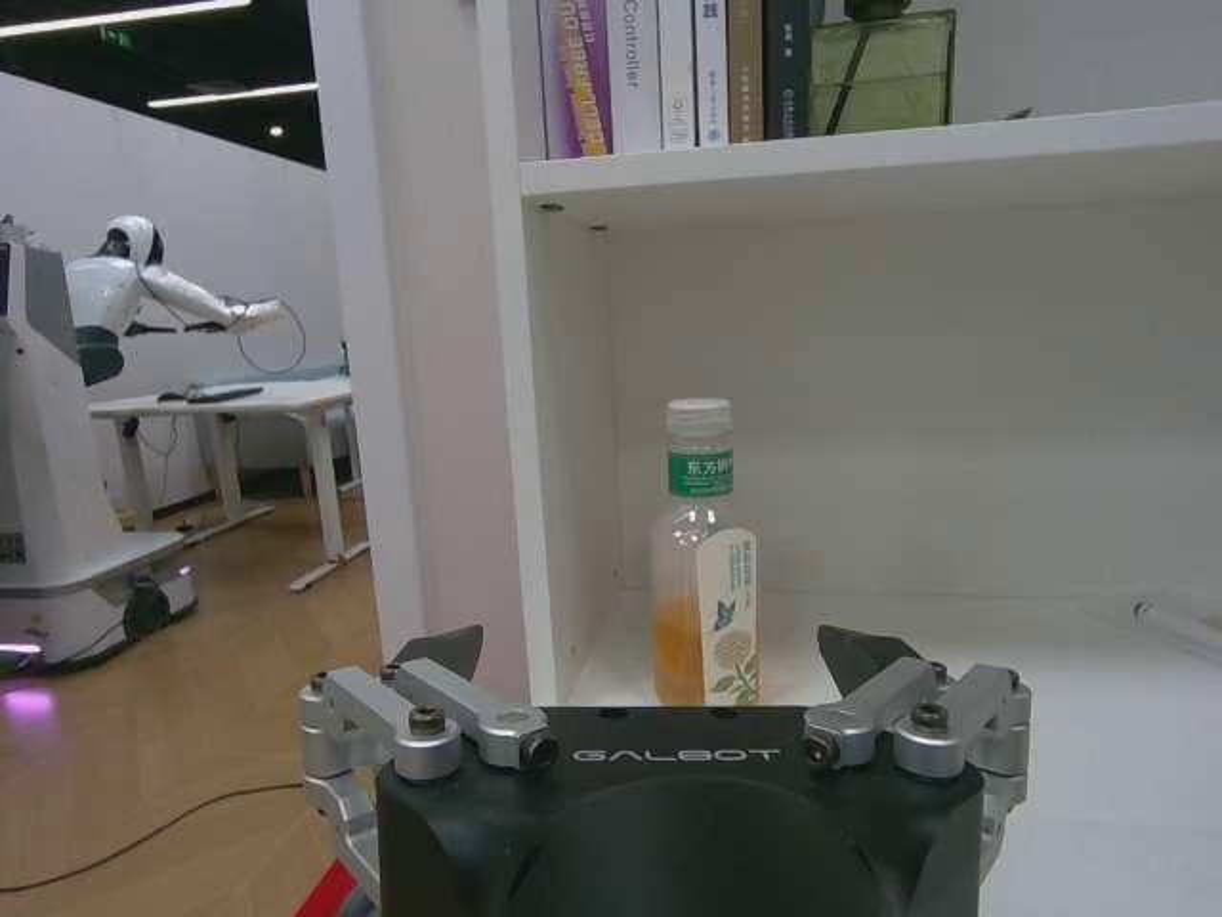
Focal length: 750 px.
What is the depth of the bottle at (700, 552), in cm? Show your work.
True span ≈ 6.5 cm
Endpoints: (651, 553), (756, 551)
Apparent span = √((756 − 651)² + (553 − 551)²) = 105 px
Depth = focal length × true span ÷ apparent span = 750 × 6.5 ÷ 105 = 46.4 cm
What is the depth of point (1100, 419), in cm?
60.6
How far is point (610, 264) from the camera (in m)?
0.655
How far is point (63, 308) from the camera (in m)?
2.214
